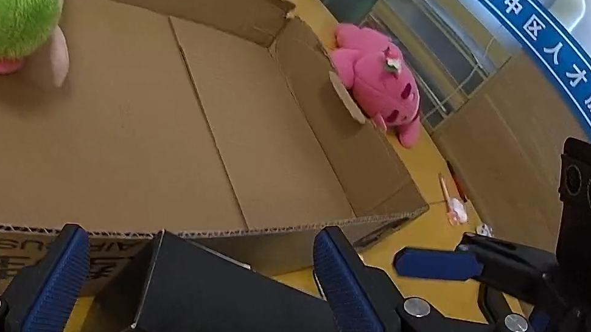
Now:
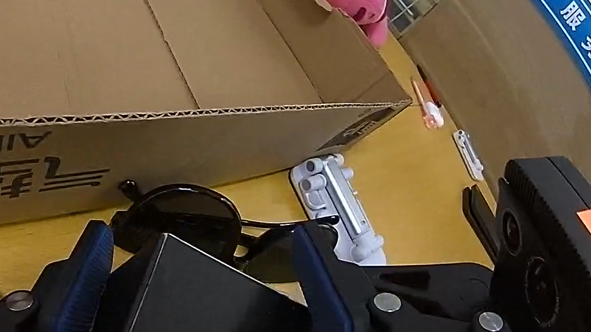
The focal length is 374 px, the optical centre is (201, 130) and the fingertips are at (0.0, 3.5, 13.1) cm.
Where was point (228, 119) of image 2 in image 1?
[268, 234]
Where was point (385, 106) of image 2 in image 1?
[401, 216]
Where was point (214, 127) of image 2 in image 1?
[257, 239]
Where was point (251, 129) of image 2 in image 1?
[285, 239]
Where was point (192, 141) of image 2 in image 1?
[236, 248]
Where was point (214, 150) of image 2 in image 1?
[256, 255]
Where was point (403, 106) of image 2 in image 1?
[419, 213]
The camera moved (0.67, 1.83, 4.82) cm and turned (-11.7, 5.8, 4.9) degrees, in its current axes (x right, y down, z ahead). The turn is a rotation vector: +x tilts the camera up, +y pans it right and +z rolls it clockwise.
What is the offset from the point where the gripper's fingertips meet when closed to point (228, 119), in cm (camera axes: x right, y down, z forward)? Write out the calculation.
Same point in image 1: (268, 234)
Lens distortion: too large to triangulate
Depth by eye: about 15.1 cm
Right of the camera = (x - centre x) * depth / focal length = (228 - 201) * 15.1 / 374 = 1.1 cm
Down from the camera = (y - centre y) * depth / focal length = (119 - 130) * 15.1 / 374 = -0.4 cm
From the fingertips = (right, down, depth) - fingertips = (1.1, -0.4, 15.1) - (0.0, 3.5, 13.1) = (1.1, -3.9, 2.0) cm
Would the fingertips close on that exact spot? no
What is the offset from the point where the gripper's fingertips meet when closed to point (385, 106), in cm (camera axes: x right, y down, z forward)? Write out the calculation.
Same point in image 1: (401, 216)
Lens distortion: too large to triangulate
Depth by eye: about 24.3 cm
Right of the camera: about 13.1 cm
Down from the camera: about -1.7 cm
From the fingertips = (right, down, depth) - fingertips = (13.1, -1.7, 24.3) - (0.0, 3.5, 13.1) = (13.1, -5.2, 11.2) cm
Would the fingertips close on that exact spot? no
